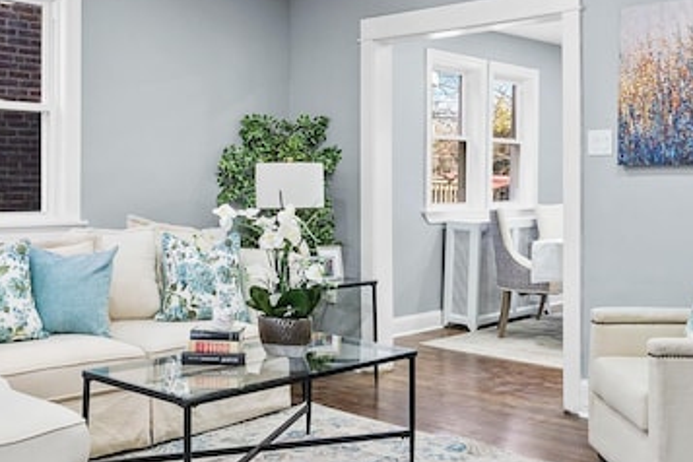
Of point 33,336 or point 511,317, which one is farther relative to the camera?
point 511,317

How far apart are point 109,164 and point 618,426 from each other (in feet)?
9.58

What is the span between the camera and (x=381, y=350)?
359 centimetres

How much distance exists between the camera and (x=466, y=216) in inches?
284

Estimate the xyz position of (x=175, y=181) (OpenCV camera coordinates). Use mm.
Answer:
(-1013, -293, 5153)

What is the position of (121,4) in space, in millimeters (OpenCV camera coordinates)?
(-1263, -1268, 4792)

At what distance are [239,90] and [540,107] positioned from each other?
3.54 meters

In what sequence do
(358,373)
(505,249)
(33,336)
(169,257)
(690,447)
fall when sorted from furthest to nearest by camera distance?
1. (505,249)
2. (358,373)
3. (169,257)
4. (33,336)
5. (690,447)

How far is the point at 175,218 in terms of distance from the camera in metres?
5.17

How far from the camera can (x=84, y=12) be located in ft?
15.1

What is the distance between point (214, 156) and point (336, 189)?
0.84 m

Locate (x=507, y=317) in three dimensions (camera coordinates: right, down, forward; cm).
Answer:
(118, 63, 667)

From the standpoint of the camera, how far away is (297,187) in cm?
504

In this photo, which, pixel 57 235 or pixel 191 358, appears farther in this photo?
pixel 57 235

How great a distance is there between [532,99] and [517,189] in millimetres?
820

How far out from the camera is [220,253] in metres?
4.43

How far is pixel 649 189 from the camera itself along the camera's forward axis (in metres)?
4.37

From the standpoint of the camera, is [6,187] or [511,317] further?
[511,317]

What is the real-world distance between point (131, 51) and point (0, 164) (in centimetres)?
97

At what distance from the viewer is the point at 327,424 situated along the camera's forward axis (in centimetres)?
421

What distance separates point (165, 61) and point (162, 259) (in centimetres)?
131

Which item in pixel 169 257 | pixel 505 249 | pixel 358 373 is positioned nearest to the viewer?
pixel 169 257

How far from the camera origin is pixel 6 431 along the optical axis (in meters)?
2.46
